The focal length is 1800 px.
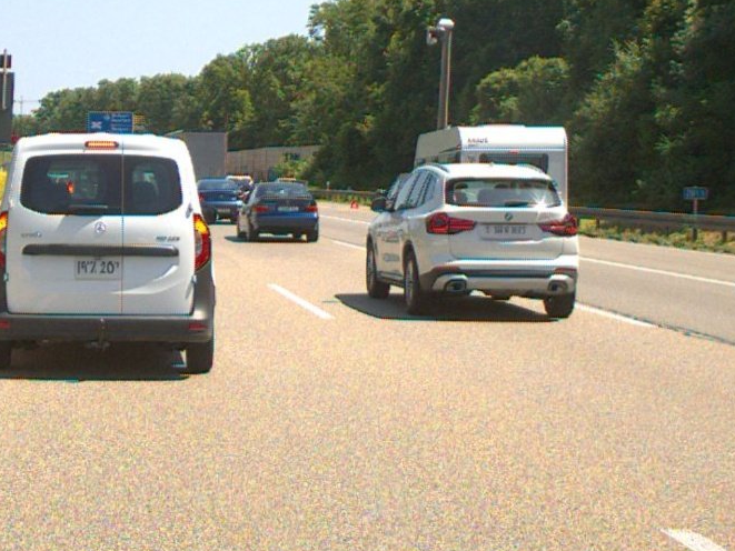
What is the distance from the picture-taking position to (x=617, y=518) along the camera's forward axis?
8.37m

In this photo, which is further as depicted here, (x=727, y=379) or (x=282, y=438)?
(x=727, y=379)

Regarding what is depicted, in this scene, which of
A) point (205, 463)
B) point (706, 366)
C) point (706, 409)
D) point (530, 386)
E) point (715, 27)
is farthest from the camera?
point (715, 27)

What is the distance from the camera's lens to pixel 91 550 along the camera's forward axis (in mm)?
7257

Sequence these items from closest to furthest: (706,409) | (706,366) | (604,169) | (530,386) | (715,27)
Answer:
1. (706,409)
2. (530,386)
3. (706,366)
4. (715,27)
5. (604,169)

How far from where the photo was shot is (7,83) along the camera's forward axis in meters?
51.3

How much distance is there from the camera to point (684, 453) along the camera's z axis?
10.4 metres

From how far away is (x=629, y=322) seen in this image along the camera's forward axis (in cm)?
1981

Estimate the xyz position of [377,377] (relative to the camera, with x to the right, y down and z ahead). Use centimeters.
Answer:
(7, 74, 1391)

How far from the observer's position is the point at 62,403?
1184 cm

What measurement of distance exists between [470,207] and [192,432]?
9.39m

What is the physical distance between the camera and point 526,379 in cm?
1403

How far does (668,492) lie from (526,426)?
2.34 metres

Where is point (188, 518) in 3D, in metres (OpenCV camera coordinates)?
(-0.80, 1.03, 8.06)

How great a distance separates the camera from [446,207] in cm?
1988

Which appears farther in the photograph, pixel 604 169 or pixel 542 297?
pixel 604 169

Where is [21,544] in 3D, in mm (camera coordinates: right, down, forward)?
(-1418, 1058, 7322)

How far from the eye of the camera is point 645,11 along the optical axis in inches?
3037

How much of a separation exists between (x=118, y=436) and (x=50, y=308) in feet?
8.83

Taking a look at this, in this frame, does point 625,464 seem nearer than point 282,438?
Yes

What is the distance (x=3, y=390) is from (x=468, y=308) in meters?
9.82

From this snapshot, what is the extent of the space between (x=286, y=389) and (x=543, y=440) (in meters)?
2.66

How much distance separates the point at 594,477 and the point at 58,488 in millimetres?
2786
